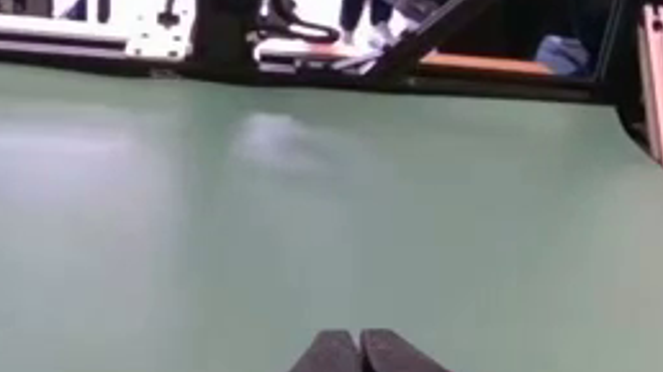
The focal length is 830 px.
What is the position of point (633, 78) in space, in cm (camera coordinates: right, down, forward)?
(27.3, -9.7, 78.0)

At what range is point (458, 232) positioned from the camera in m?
0.523

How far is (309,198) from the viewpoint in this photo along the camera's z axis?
1.775ft

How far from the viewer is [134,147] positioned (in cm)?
58.5

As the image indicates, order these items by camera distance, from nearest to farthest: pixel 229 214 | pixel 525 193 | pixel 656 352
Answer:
pixel 656 352 → pixel 229 214 → pixel 525 193

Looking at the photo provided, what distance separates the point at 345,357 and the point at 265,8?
0.696 m

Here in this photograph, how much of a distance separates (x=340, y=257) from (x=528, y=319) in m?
0.107

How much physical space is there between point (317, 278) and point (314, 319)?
4.2 cm

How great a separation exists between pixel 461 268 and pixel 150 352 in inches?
7.68

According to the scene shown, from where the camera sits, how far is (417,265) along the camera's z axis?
0.475 m

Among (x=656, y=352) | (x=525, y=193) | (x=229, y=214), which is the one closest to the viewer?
(x=656, y=352)

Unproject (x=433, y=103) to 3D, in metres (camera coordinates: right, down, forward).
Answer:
(0.090, -0.073, 0.765)

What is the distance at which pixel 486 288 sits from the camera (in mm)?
459

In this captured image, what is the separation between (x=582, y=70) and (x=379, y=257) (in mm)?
465

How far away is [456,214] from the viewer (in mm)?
548

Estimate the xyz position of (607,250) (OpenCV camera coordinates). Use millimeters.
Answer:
(170, 41, 526)

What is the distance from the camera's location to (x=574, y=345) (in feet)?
1.364

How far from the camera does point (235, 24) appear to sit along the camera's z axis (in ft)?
2.407

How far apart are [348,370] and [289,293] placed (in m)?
0.338

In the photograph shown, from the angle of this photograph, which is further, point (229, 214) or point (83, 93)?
point (83, 93)

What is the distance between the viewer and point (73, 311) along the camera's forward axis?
1.256 ft

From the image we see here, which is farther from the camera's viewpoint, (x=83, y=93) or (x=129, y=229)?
(x=83, y=93)
